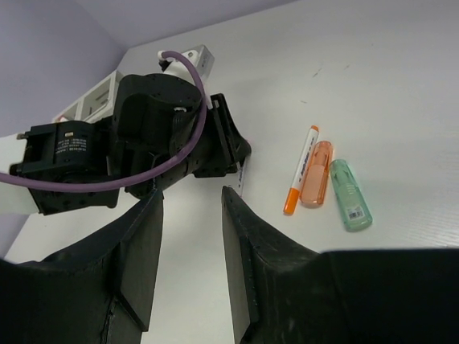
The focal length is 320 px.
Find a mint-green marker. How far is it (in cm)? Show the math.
Position in the image: (356, 215)
Endpoints: (337, 199), (360, 190)
Apparent size = sqrt((360 - 337)^2 + (199 - 190)^2) = 25 px
True size ≈ 2.5 cm
Depth = focal length * true size / apparent size = 320 * 2.5 / 25 = 32.0 cm
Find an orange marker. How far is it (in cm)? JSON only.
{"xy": [313, 134], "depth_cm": 41.3}
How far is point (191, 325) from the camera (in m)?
0.378
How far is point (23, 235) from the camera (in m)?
0.752
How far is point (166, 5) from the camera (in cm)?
76.5
